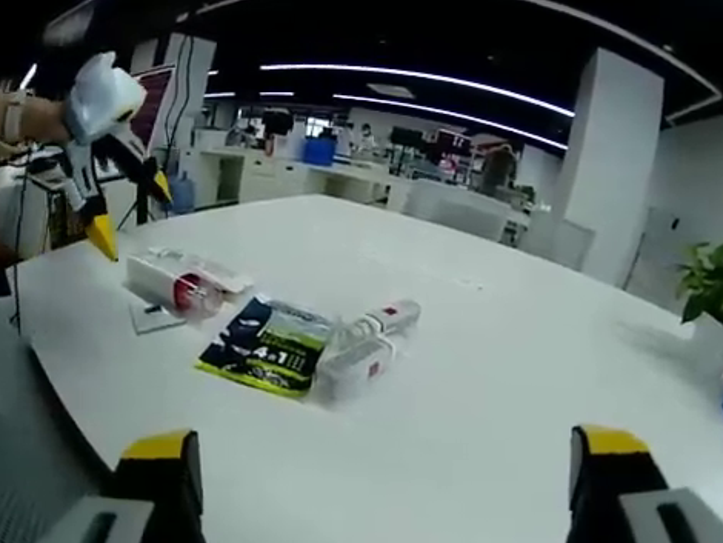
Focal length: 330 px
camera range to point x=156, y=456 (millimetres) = 71
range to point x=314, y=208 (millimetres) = 1013
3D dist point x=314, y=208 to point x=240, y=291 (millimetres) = 640
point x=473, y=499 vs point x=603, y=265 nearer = point x=473, y=499
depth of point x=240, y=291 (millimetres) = 414
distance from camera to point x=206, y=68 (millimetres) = 3860
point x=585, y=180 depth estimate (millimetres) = 2061
